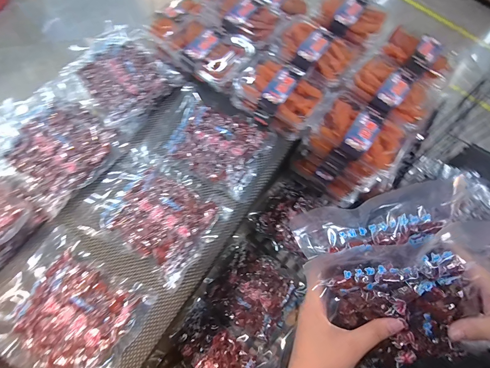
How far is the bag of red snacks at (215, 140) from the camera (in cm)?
51.6
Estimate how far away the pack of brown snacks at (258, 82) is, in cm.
48.7
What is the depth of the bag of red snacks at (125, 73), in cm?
56.2
